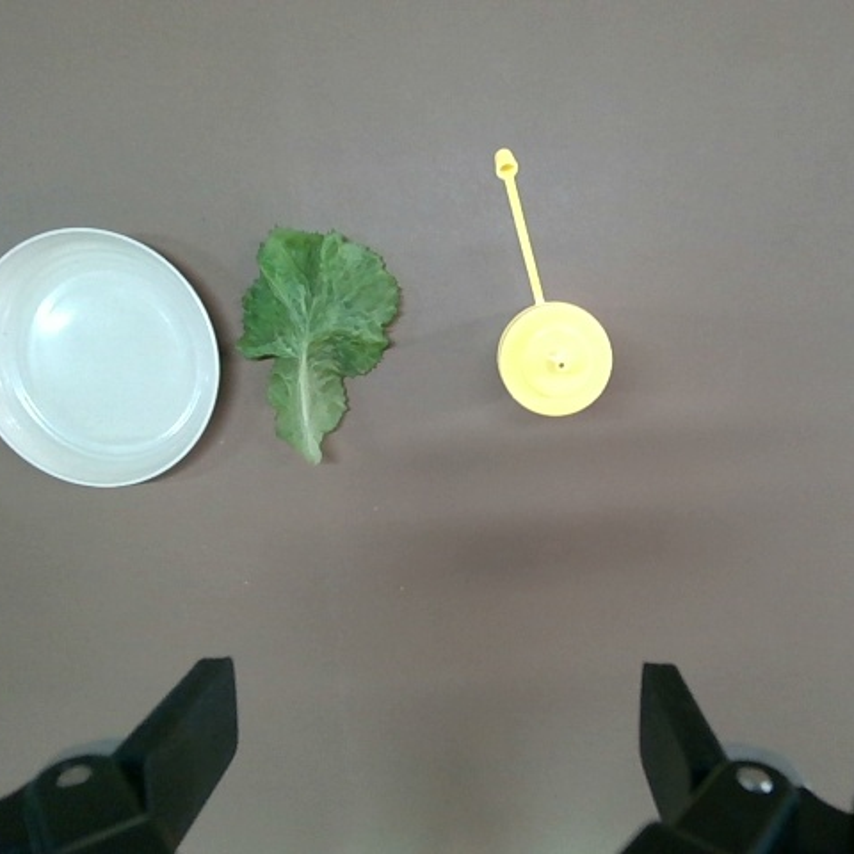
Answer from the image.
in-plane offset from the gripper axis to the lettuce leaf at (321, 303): left by 11.3 cm; up by 11.3 cm
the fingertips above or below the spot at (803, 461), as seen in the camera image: below
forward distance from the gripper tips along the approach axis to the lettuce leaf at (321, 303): 37.3 cm
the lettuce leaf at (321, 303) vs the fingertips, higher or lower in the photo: higher
